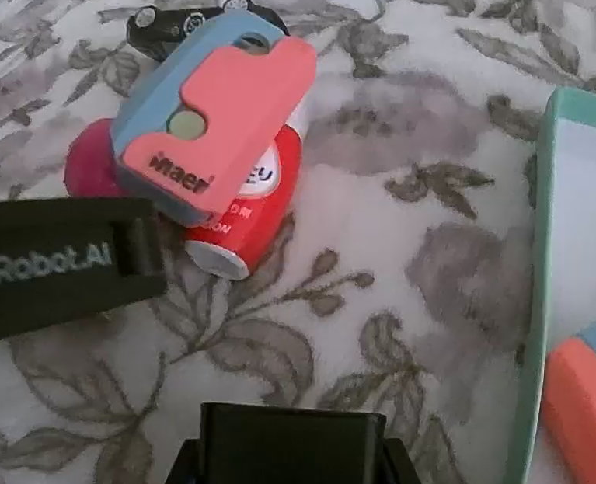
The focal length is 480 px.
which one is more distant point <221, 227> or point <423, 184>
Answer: I'd go with point <423, 184>.
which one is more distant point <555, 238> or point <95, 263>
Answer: I'd go with point <555, 238>.
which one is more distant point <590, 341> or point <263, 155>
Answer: I'd go with point <263, 155>.
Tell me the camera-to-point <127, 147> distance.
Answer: It's about 4.7 in away.
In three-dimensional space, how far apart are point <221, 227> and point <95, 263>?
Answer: That's roughly 2.2 in.
